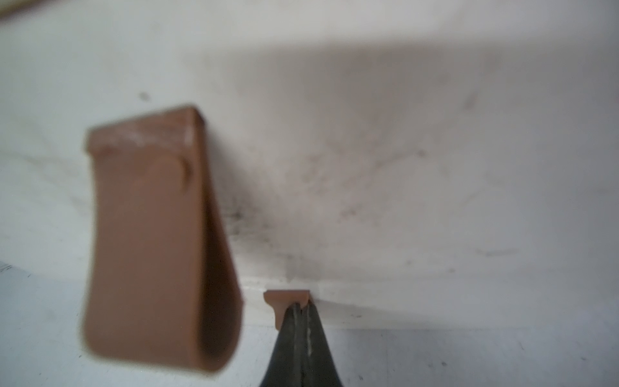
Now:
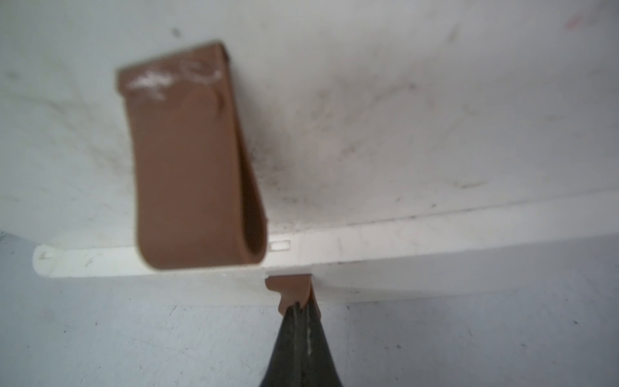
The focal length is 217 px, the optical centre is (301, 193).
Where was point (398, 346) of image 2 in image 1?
[440, 363]
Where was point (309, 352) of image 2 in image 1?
on the gripper
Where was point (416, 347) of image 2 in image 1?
[459, 363]
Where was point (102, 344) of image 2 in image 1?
[121, 370]
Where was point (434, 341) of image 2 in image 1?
[478, 355]
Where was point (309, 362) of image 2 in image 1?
on the gripper
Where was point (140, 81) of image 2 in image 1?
moved
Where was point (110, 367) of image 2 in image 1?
out of view
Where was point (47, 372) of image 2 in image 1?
out of view
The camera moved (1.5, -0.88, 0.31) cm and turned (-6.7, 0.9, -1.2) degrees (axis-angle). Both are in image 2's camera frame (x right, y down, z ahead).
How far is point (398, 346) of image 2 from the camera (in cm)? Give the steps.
In image 1: (440, 363)
Lens distortion: small, but non-square pixels can throw off triangulation
Depth by eye ≈ 11.8 cm
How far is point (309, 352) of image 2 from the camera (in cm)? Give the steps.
In image 1: it moves with the camera, so can't triangulate
Depth by eye ≈ 6.7 cm
